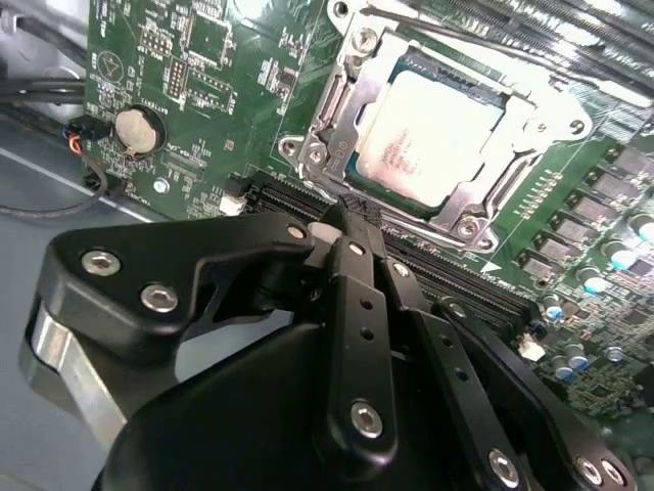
camera depth of the thin metal lever rod @ (480, 42)	13.7 centimetres
camera-to-cpu cover @ (334, 102) distance	15.4 centimetres
distance camera to the coin battery @ (135, 130)	17.8 centimetres
closest between pixel (487, 64) and pixel (106, 82)	pixel (487, 64)
